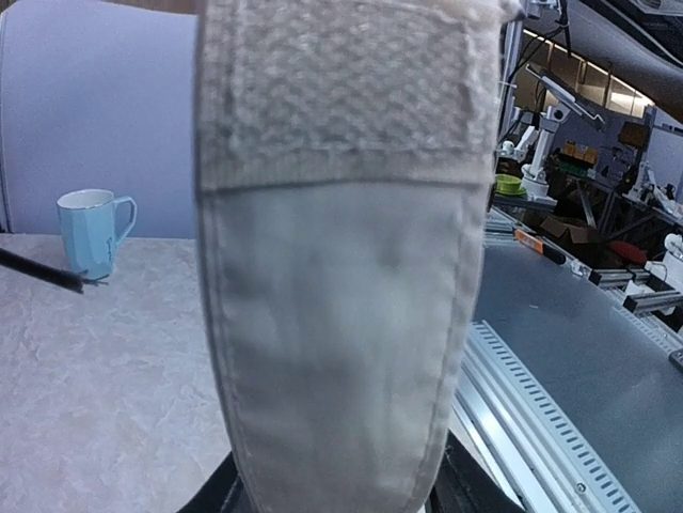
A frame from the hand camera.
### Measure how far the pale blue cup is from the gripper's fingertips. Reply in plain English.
Distance from the fingertips to the pale blue cup: 44.7 cm.

